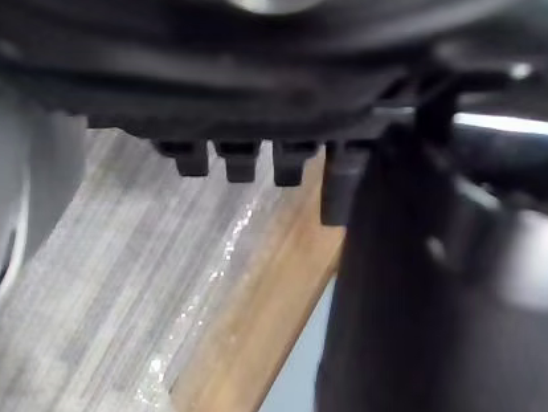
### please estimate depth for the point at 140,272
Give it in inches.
27.6 inches

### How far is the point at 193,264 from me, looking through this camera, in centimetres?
75.3 centimetres

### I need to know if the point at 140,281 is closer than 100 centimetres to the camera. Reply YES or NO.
YES

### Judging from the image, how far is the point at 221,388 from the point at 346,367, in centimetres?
64.7 centimetres

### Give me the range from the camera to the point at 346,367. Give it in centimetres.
6.6 centimetres

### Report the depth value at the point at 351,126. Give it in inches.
2.6 inches

